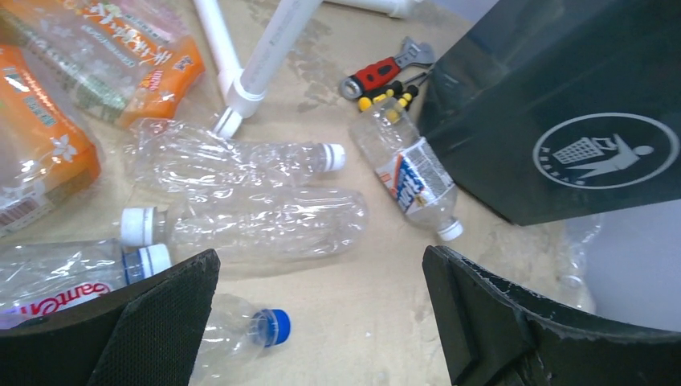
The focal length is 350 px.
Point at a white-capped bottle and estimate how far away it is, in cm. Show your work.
Pixel: (396, 149)
Opposite edges: (368, 109), (456, 237)
Size in the image = sqrt((456 - 368)^2 + (237 - 109)^2) = 155 px
Physical size: about 19.4 cm
Distance = focal length * physical size / size in the image = 350 * 19.4 / 155 = 43.8 cm
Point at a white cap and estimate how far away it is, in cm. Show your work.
Pixel: (138, 216)
Opposite edges: (138, 207), (138, 246)
Size in the image = 246 - 207 = 39 px
Physical size: about 3.0 cm
Distance = focal length * physical size / size in the image = 350 * 3.0 / 39 = 26.9 cm
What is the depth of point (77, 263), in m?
0.23
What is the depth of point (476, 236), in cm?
53.2
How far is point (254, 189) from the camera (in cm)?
31.8
